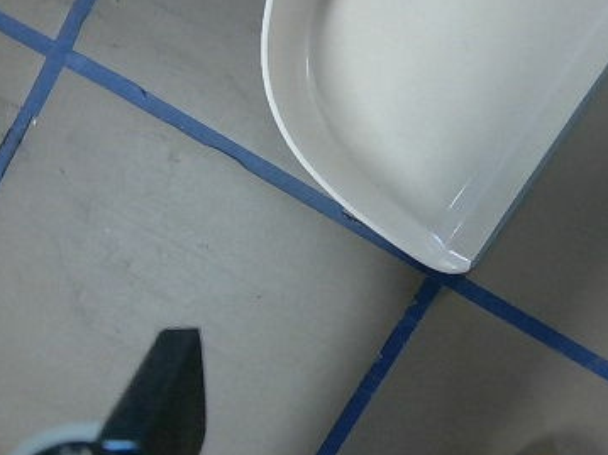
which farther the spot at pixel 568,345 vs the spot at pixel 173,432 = the spot at pixel 568,345
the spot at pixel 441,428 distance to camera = 43.7 centimetres
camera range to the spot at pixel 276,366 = 44.3 centimetres
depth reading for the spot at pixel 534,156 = 40.9 centimetres
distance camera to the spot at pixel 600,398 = 42.3 centimetres
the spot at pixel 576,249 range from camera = 41.4 centimetres
